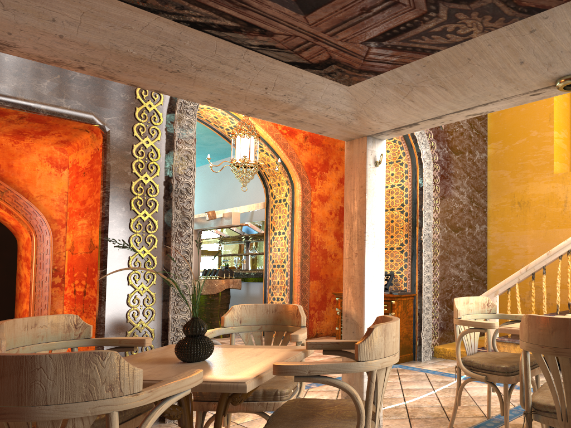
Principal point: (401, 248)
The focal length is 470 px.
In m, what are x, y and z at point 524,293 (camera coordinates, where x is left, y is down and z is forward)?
(-2.22, 0.81, 8.42)

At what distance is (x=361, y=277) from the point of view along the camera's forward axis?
3643mm

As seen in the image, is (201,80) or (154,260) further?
(154,260)

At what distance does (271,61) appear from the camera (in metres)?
2.55

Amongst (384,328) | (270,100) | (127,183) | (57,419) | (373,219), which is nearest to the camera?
(57,419)

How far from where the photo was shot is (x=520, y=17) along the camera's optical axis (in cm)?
212

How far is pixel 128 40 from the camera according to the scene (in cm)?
218

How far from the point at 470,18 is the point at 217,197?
12.1 metres

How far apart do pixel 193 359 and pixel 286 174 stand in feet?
24.7

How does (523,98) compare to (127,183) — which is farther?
(127,183)

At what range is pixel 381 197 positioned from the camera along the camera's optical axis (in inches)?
148

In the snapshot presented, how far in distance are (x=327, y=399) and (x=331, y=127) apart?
1.87 m

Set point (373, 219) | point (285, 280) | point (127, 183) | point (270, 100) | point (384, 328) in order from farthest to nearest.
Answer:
point (285, 280)
point (127, 183)
point (373, 219)
point (270, 100)
point (384, 328)

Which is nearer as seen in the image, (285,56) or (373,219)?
(285,56)

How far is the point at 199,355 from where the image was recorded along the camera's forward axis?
2.52m

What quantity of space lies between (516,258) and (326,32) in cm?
688

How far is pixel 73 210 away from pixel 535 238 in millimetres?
6681

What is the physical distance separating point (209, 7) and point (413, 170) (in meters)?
5.62

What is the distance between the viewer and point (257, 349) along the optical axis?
2954 millimetres

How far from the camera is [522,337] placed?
9.26 ft

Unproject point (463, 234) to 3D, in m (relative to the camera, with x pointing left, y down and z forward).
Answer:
(-1.12, -0.23, 8.38)

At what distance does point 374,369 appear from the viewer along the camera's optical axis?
89.4 inches

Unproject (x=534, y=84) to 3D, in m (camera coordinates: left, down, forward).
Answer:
(-0.73, -0.91, 2.65)
